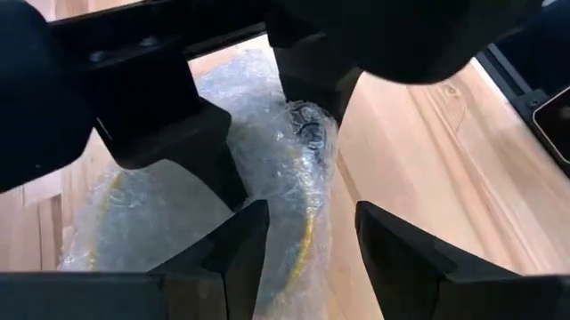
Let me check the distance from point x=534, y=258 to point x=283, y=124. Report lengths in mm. 185 mm.
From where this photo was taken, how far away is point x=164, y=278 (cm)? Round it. 3 cm.
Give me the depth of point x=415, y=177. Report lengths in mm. 210 mm.
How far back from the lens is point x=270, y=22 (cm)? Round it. 10 cm.
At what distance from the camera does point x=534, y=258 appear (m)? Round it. 0.18 m.
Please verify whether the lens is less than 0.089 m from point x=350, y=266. No.
